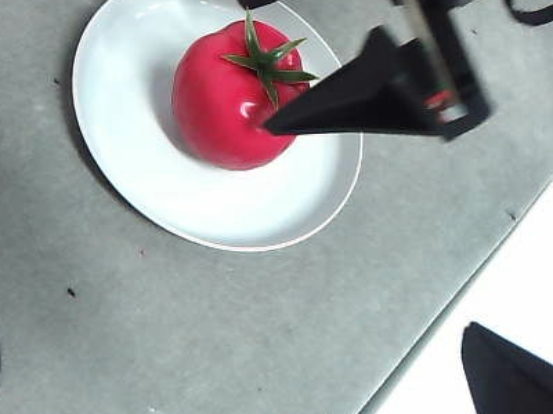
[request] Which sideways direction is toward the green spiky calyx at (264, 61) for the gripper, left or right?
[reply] Right.
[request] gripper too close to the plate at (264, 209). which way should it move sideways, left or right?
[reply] Left.
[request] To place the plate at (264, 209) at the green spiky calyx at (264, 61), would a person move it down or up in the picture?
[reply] Up.
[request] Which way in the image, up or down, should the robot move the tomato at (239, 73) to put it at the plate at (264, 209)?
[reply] Down.
